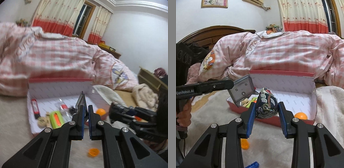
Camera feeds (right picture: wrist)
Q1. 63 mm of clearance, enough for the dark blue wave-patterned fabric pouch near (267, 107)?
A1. yes

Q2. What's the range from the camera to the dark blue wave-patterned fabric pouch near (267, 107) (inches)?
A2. Close to 3.9 in.

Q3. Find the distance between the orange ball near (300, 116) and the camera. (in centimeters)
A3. Roughly 18.4 cm.

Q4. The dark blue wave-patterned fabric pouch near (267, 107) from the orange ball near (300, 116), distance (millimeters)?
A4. I'd say 130 mm.

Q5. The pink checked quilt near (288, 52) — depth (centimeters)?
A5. The pink checked quilt near (288, 52) sits about 30.8 cm away.

